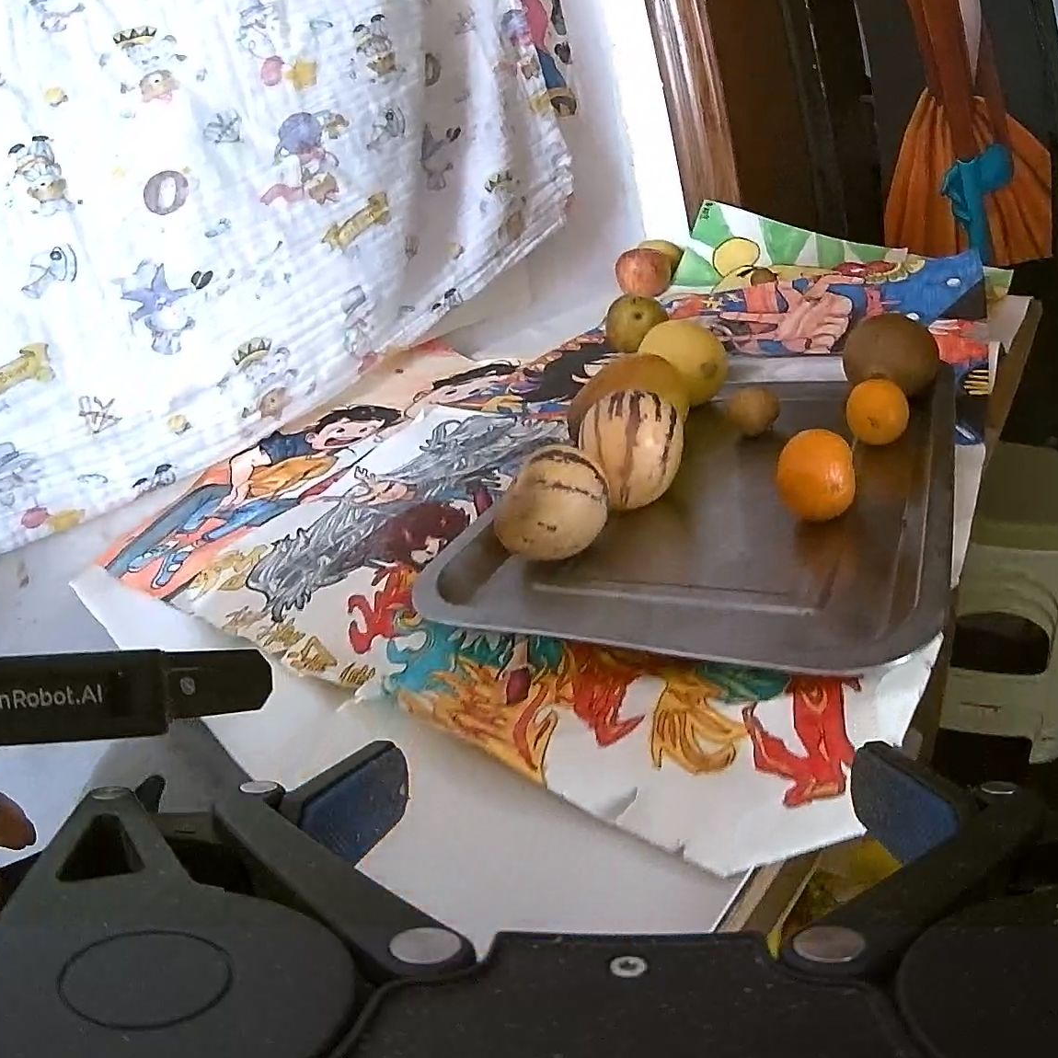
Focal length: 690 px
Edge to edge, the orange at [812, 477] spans 0.032 m.
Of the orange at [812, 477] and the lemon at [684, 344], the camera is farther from the lemon.
